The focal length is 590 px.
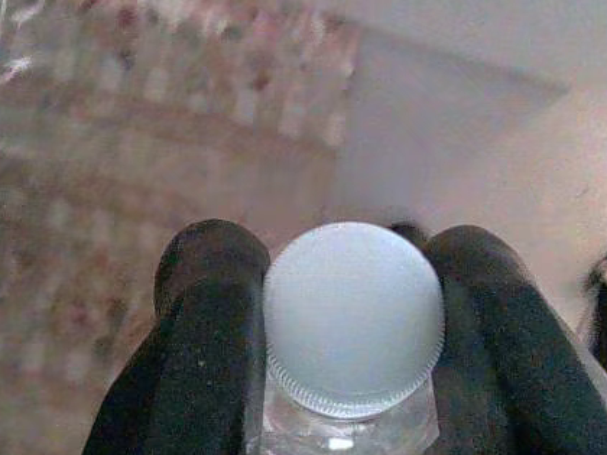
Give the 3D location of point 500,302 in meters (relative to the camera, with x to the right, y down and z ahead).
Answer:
(0.024, 0.009, 0.072)

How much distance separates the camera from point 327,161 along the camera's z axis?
0.642m

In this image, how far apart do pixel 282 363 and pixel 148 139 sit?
1.966 ft

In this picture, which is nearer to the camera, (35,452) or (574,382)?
(574,382)

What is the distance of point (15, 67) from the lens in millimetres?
645

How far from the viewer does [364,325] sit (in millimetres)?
85

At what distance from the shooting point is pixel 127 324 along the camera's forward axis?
2.230 feet

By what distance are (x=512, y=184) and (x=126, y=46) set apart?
441mm

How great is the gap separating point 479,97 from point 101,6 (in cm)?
41.4

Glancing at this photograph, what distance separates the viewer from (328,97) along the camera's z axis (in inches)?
24.82

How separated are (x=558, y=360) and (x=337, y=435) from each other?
52 mm

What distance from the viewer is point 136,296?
0.675m

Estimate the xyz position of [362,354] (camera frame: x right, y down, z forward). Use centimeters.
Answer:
(0.8, 1.8, 8.4)

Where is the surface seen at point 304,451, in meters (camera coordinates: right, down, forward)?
(0.000, 0.041, 0.108)

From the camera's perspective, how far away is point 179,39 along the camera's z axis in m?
0.629

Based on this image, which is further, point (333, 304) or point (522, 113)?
point (522, 113)

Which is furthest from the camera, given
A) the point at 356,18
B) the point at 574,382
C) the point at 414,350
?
the point at 356,18

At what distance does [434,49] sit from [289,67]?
0.153m

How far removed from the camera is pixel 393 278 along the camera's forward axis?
87 mm

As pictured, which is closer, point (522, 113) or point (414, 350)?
point (414, 350)

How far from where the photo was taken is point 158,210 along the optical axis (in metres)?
0.659

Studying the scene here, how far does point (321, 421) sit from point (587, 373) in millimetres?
53

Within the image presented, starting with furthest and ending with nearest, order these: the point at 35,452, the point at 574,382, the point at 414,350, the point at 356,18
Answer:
1. the point at 35,452
2. the point at 356,18
3. the point at 414,350
4. the point at 574,382
